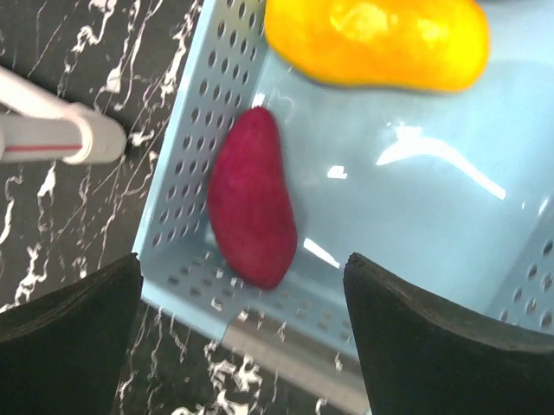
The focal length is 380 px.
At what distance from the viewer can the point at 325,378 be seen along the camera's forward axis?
0.612ft

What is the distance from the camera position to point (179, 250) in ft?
0.785

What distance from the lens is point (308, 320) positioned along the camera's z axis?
0.228 metres

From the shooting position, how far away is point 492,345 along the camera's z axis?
0.063 meters

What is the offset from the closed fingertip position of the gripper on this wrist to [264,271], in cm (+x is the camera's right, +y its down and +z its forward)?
(0.6, 1.8, 7.7)

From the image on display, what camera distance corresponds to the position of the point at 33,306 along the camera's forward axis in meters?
0.085

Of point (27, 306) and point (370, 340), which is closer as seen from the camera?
point (27, 306)

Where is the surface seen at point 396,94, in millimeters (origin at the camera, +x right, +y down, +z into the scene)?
(72, -69, 235)

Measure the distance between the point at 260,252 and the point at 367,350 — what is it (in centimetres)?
10.8

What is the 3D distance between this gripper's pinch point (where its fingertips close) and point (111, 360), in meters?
0.059

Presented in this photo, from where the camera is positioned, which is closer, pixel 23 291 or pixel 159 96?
pixel 159 96

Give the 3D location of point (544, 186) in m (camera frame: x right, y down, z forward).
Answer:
(0.151, -0.012, 0.224)

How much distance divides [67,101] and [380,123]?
0.244 m

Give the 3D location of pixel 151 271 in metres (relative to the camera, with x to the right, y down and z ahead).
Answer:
(-0.072, 0.037, 0.208)

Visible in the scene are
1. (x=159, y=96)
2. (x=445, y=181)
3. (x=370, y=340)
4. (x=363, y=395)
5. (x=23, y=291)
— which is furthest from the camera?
(x=23, y=291)

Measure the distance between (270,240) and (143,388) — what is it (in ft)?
0.663

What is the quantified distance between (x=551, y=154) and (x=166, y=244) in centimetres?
22.6

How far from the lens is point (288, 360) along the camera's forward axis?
0.620 feet

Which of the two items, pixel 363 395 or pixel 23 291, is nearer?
pixel 363 395

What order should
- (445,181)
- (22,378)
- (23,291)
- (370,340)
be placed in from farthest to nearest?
(23,291)
(445,181)
(370,340)
(22,378)

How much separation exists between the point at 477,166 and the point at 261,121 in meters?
0.131

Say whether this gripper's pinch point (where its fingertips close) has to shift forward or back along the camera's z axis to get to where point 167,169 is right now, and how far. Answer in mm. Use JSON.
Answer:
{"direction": "forward", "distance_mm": 42}

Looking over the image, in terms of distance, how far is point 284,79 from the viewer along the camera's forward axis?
0.248 metres

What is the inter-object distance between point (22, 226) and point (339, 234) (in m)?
0.282

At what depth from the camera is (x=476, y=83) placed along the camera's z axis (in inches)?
8.85

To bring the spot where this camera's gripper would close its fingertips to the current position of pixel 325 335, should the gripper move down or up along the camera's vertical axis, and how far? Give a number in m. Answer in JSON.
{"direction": "down", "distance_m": 0.054}

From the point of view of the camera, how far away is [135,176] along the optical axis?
0.944 feet
